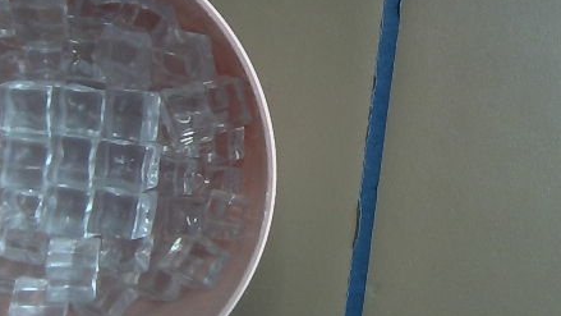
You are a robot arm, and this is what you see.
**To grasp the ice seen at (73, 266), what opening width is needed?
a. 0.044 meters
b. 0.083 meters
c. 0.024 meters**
c

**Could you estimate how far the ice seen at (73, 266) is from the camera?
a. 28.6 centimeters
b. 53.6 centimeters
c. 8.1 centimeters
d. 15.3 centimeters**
a

